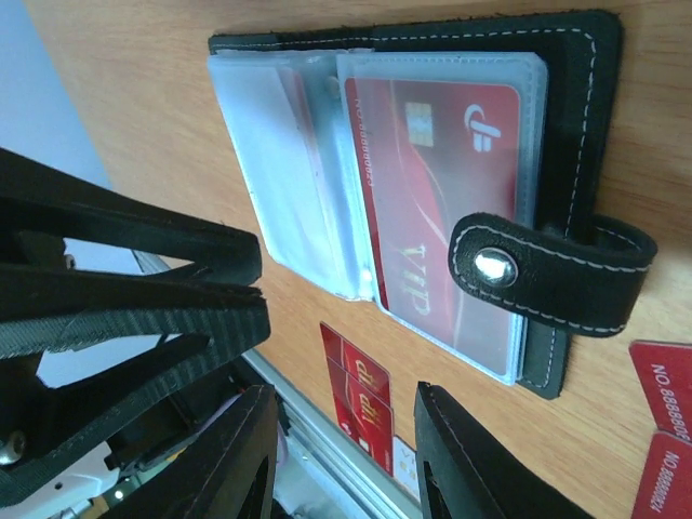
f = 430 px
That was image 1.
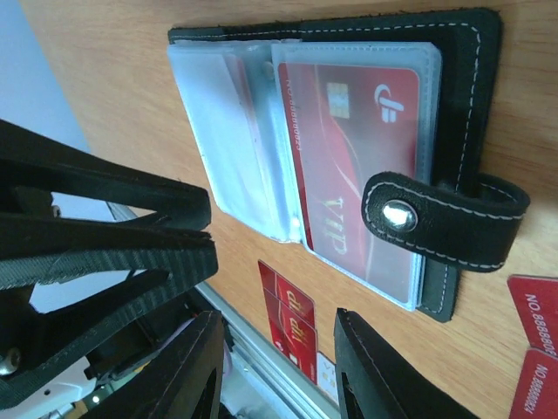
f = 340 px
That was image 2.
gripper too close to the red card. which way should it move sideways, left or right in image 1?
left
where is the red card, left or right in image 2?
right
